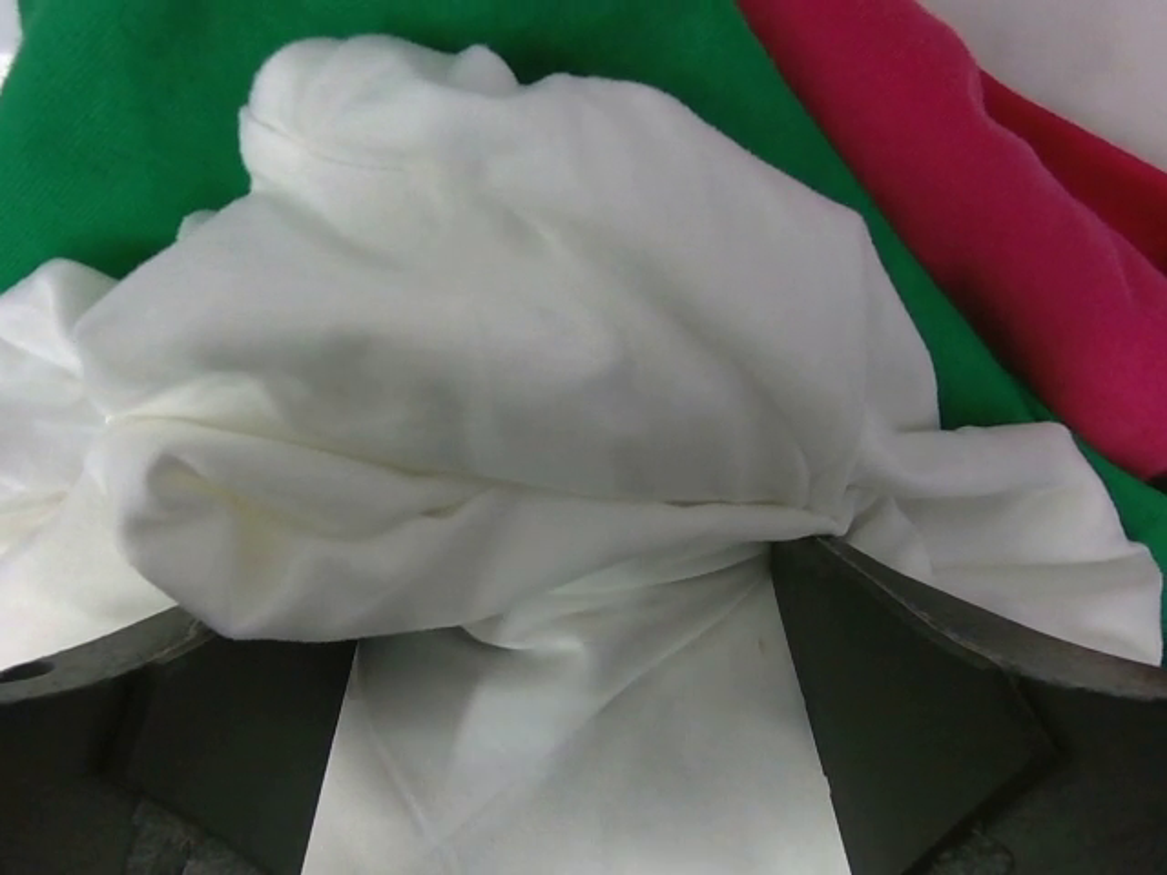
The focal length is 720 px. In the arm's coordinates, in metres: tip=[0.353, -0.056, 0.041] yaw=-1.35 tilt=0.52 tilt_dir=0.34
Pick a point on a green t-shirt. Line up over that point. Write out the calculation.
Green t-shirt: at (123, 92)
Spot straight below the gripper: (571, 538)
Gap right in the image ≈ -0.064 m
Gap up in the image ≈ 0.083 m
Image right, in the arm's axes = (cos(yaw), sin(yaw)) = (cos(-1.35), sin(-1.35)) = (0.219, -0.976)
Image up, in the arm's axes = (-sin(yaw), cos(yaw)) = (0.976, 0.219)
Move = gap right · image right + gap up · image up = -0.064 · (0.219, -0.976) + 0.083 · (0.976, 0.219) = (0.067, 0.081) m
New position = tip + move = (0.353, -0.056) + (0.067, 0.081) = (0.420, 0.025) m
Length of the move = √(0.067² + 0.081²) = 0.105 m
Lined up to begin with (within 0.02 m)? 0.105 ≥ 0.02, so no
